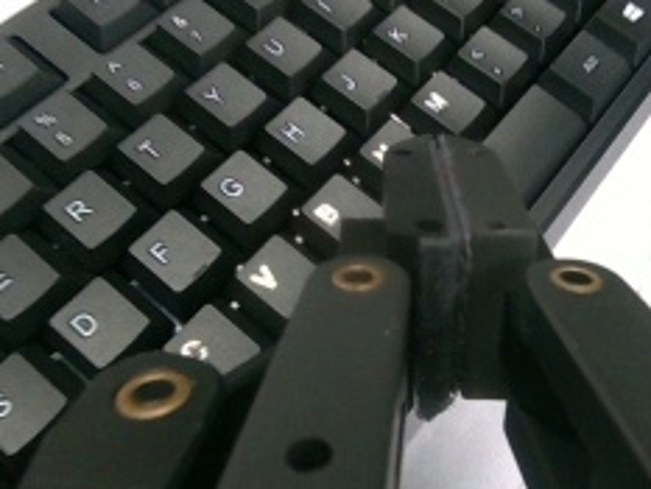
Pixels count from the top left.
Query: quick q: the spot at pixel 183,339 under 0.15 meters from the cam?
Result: Yes
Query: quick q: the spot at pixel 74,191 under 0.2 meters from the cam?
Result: Yes
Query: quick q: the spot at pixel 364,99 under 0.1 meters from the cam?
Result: No
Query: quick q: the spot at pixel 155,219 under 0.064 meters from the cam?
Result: No
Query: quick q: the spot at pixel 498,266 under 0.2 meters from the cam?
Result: Yes
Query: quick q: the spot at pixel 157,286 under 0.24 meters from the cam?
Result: Yes
